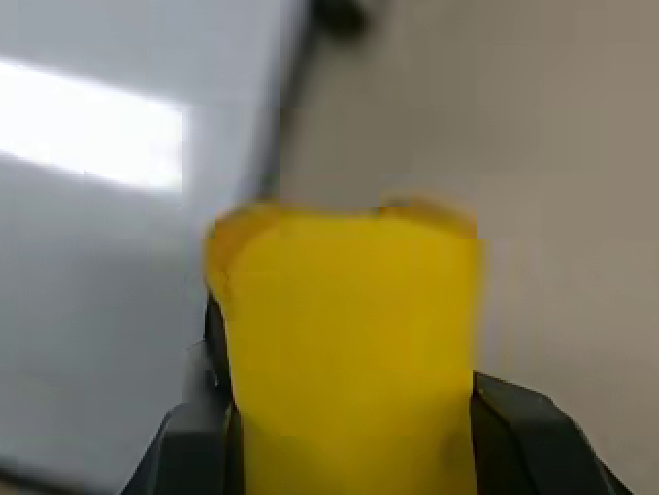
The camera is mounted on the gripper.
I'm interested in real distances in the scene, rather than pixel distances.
How far is point column 445, row 342 located from point column 310, row 344?

0.6 inches

How far is point column 316, row 387 located from point column 195, row 412?

0.5 inches

How far is point column 557, row 473 located from point column 191, row 475?

1.3 inches

For this image, determine the depth of point column 445, row 342.

3.4 inches

Can you tell how far point column 557, row 473 is from the camera?

2.8 inches

Along the viewing direction, how far away is point column 191, row 475?

2.8 inches

Does the gap between the lens and point column 195, row 412 exceed 1 inch?

yes

What's the distance to point column 316, row 387 from the camera position?

3.2 inches

